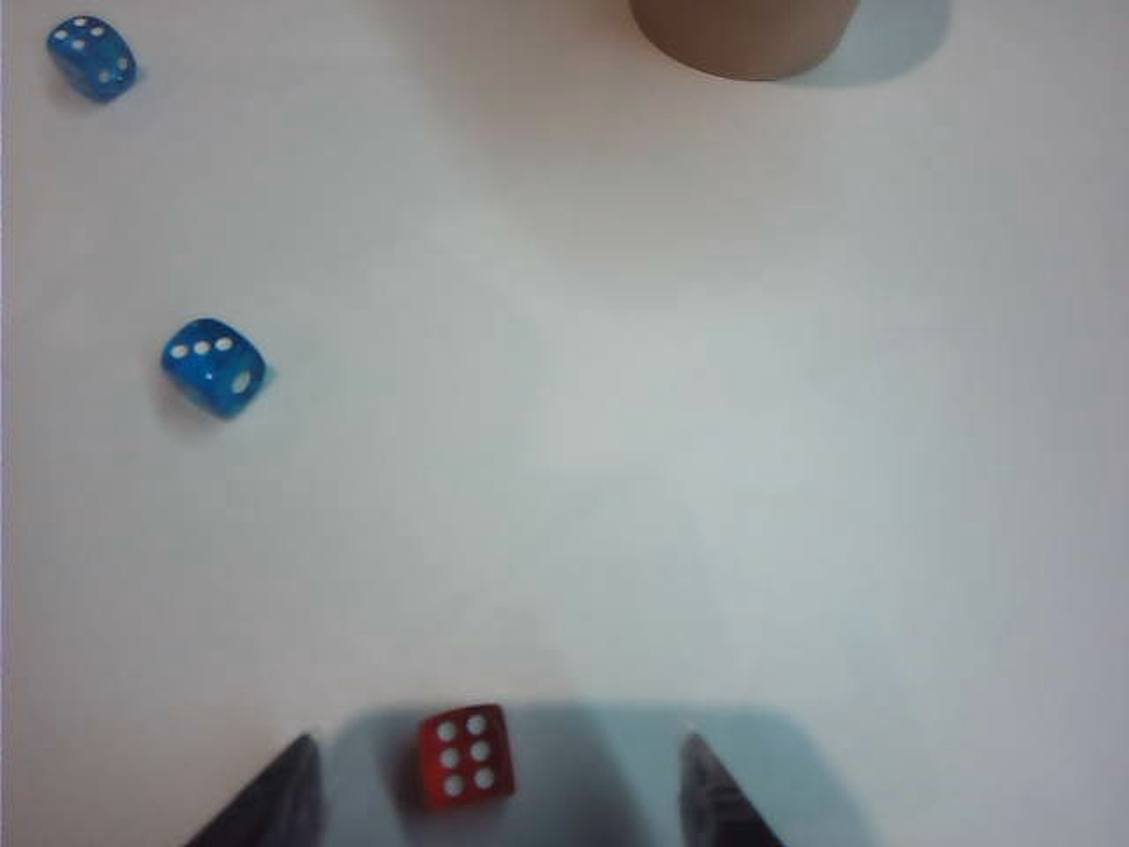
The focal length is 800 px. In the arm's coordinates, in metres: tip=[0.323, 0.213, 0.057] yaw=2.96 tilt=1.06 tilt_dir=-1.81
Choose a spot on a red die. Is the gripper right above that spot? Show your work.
Red die: at (463, 757)
Going straight down, the gripper lands at: (497, 747)
Offset right in the picture ≈ -0.004 m
Offset up in the picture ≈ -0.002 m
Picture right, in the arm's axes = (cos(yaw), sin(yaw)) = (cos(2.96), sin(2.96)) = (-0.984, 0.181)
Picture up, in the arm's axes = (-sin(yaw), cos(yaw)) = (-0.181, -0.984)
Move = offset right × picture right + offset up × picture up = -0.004 × (-0.984, 0.181) + (-0.002) × (-0.181, -0.984) = (0.004, 0.001) m
Goal = tip + move = (0.323, 0.213) + (0.004, 0.001) = (0.327, 0.214) m
Distance to move = √(0.004² + 0.001²) = 0.004 m
Lined up (within 0.02 m)? 0.004 < 0.02, so yes
